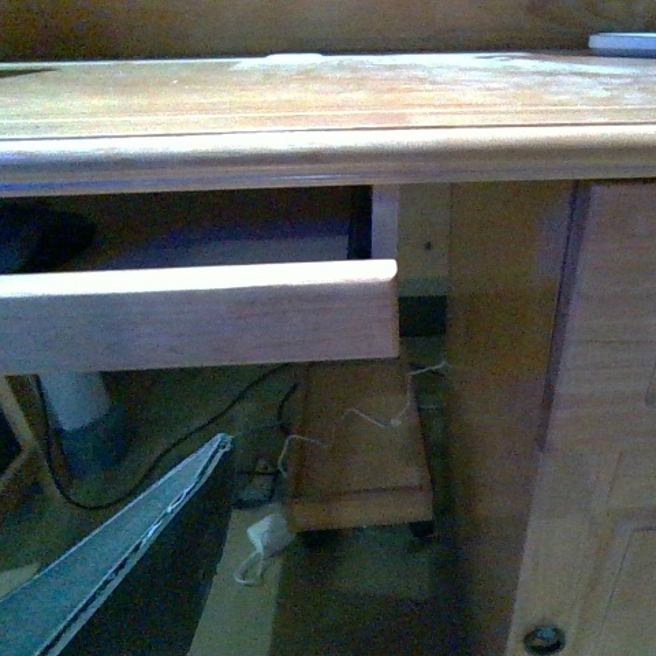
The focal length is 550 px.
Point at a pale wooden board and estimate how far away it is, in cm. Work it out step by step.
Pixel: (319, 310)
Opposite edges: (181, 267), (185, 366)
Apparent size = sqrt((185 - 181)^2 + (366 - 267)^2) = 99 px
Physical size ≈ 4.6 cm
Depth = focal length * physical size / apparent size = 550 * 4.6 / 99 = 25.6 cm
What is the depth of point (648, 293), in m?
0.326
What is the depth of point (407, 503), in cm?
99.2
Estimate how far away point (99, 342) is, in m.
0.247
